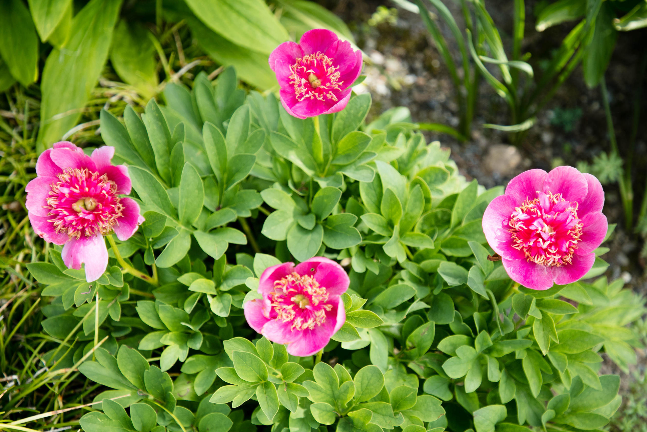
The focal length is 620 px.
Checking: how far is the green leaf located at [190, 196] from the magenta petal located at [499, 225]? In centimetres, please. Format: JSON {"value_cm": 23.2}
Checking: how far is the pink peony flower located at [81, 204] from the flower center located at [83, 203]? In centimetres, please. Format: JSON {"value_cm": 0.2}
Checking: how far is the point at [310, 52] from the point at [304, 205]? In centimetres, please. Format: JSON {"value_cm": 12.4}
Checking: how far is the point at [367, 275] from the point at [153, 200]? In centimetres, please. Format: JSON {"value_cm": 18.1}
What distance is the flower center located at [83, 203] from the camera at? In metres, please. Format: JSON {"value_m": 0.434}
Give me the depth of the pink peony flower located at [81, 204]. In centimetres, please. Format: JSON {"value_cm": 43.3}
